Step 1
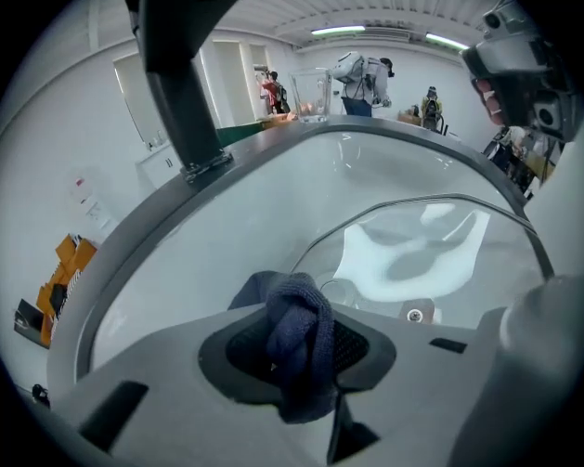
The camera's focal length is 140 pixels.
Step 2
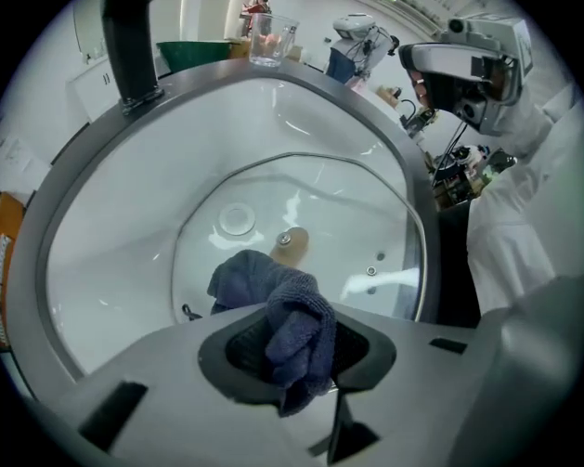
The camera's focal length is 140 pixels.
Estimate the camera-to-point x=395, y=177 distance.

Roughly 7.8 inches from the viewpoint.

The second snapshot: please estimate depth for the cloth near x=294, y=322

The camera is 3.1 inches from the cloth near x=294, y=322.

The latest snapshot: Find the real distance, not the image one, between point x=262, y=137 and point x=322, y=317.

That's roughly 11.7 inches.

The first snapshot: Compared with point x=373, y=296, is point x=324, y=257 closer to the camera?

Nope.

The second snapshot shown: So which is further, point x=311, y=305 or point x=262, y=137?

point x=262, y=137

